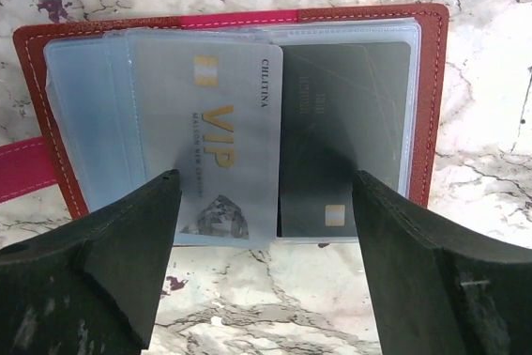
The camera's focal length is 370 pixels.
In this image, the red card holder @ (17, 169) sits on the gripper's left.
